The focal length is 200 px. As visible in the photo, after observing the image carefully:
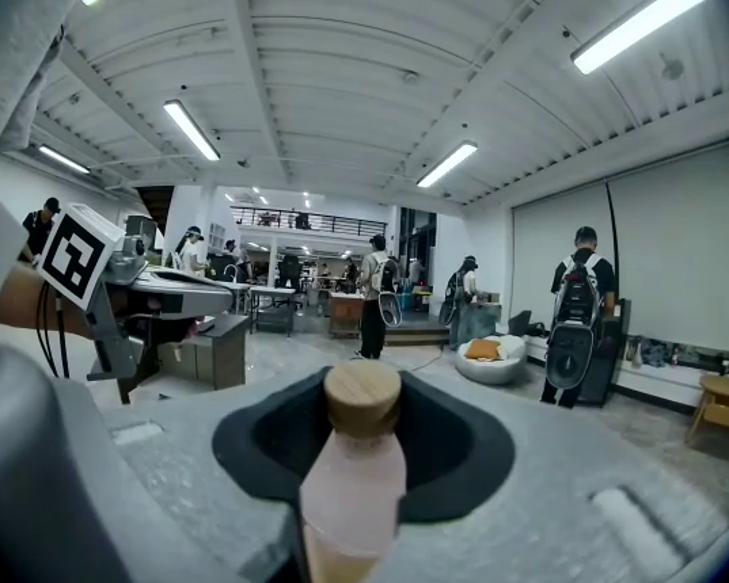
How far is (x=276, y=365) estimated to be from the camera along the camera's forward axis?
2.422 metres

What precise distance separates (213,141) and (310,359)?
144.85 inches

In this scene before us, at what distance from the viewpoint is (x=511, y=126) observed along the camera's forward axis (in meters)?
1.650

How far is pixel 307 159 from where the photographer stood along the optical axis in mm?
2921

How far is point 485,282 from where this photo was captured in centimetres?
390.1

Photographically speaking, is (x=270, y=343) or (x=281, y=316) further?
(x=281, y=316)

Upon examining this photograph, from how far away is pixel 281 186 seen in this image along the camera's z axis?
11.746 ft

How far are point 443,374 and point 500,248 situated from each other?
2.650m

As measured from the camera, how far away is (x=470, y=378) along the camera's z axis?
2371 millimetres

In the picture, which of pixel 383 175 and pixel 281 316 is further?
pixel 281 316

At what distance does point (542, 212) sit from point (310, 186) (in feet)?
14.234

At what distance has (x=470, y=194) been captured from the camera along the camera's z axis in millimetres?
3721

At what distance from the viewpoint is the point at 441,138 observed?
214.4cm

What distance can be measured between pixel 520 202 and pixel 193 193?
265.81 inches

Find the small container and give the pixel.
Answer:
[354,490]

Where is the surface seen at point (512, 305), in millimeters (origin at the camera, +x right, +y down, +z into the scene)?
(2759, 328, 3384)

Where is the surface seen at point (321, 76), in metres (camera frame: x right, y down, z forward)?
(-0.417, -2.062, 1.316)

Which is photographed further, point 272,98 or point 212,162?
point 212,162
